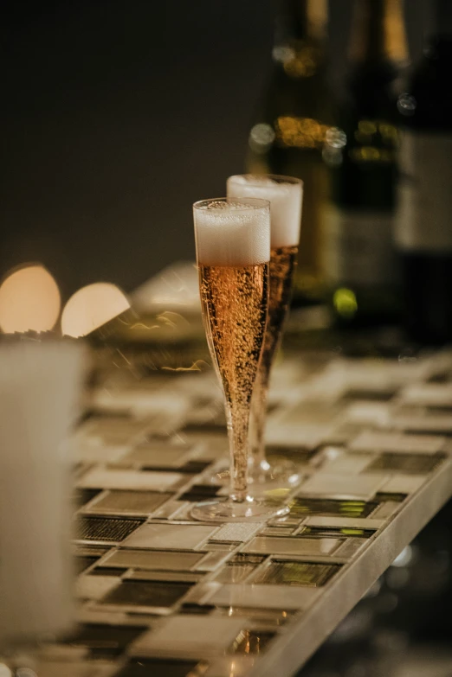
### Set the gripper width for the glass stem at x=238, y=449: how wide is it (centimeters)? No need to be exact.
Looks like 1 centimeter.

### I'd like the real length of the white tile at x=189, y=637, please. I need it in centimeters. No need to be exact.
Roughly 6 centimeters.

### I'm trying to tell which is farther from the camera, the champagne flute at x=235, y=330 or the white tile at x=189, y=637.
I'd go with the champagne flute.

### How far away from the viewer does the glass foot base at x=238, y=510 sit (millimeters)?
It's roughly 1025 millimeters from the lens.

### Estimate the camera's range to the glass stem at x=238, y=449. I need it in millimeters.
Its depth is about 1033 millimeters.

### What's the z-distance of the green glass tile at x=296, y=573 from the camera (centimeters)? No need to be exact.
About 93 centimeters.

